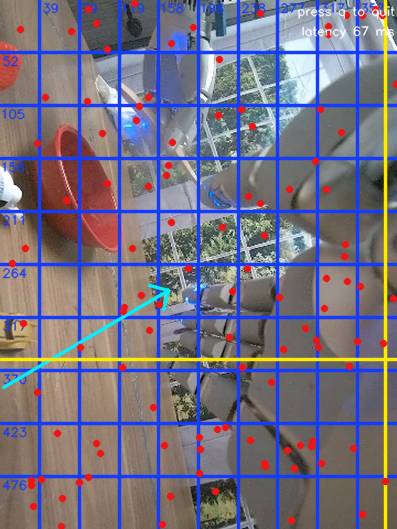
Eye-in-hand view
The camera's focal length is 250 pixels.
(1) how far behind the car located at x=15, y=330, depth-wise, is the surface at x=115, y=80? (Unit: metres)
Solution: 0.730 meters
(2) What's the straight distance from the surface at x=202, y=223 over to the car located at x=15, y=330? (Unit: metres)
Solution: 0.631 meters
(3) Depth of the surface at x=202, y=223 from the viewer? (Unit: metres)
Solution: 0.791 meters
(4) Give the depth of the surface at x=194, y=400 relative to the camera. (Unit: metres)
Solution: 0.660 meters
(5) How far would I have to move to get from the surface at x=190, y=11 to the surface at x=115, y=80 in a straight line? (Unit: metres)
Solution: 0.741 meters
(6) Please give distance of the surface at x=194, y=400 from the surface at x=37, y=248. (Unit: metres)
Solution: 0.570 meters
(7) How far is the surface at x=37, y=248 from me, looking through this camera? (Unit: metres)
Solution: 0.288 meters
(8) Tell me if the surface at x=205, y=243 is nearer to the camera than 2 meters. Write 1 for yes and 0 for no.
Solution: 1
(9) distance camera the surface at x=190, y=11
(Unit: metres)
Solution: 0.325 meters
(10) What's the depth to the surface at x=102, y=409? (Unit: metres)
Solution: 0.318 meters
